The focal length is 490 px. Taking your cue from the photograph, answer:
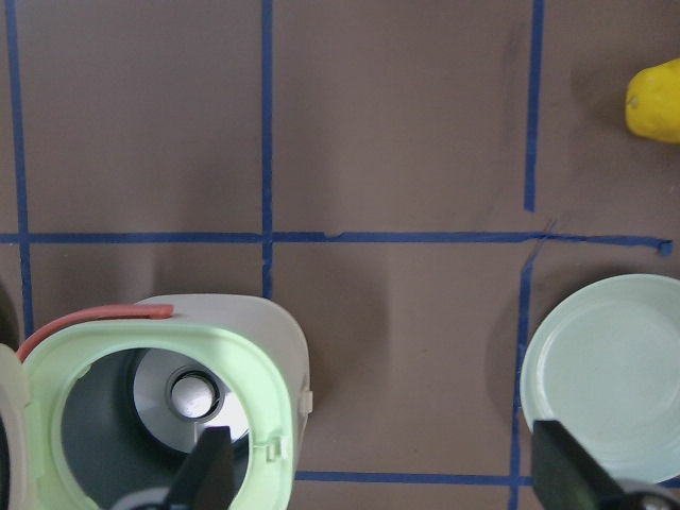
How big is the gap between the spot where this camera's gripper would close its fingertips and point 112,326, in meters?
0.217

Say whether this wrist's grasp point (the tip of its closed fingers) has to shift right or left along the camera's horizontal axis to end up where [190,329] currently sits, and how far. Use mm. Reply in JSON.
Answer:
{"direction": "left", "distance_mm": 111}

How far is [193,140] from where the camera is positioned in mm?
461

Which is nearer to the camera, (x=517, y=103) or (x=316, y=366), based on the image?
(x=517, y=103)

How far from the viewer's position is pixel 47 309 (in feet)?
1.595

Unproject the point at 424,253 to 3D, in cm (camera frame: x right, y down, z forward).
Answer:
(7.4, 0.2, 46.4)

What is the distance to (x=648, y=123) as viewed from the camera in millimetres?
410

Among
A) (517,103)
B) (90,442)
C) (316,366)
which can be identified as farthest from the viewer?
(316,366)

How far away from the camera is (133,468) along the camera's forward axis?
400 millimetres

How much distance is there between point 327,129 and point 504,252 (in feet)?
0.660

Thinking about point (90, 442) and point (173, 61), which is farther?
point (173, 61)

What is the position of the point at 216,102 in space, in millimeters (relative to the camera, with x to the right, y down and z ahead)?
(-121, -139, 456)

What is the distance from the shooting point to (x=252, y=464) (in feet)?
0.996

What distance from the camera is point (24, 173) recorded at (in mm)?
471

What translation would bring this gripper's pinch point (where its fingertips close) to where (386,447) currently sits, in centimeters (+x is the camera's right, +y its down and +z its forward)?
(2.9, 13.4, 32.6)

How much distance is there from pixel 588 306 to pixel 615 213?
0.296 feet

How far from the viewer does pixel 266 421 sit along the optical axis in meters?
0.307

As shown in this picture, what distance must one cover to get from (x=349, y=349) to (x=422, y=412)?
0.096 m

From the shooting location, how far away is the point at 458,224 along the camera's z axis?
1.510ft

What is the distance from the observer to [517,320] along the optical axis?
46.7cm

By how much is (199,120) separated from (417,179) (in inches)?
8.29

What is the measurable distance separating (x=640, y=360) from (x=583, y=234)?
0.132 m

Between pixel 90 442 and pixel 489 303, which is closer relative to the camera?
pixel 90 442

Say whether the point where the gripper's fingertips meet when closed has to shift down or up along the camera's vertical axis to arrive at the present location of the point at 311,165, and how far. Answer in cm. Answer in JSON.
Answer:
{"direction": "up", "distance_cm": 14.1}

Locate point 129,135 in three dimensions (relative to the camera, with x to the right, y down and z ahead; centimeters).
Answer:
(-20.5, -11.0, 46.3)

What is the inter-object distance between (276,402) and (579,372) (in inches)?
12.03

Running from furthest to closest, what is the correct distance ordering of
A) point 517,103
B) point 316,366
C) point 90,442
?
point 316,366 → point 517,103 → point 90,442
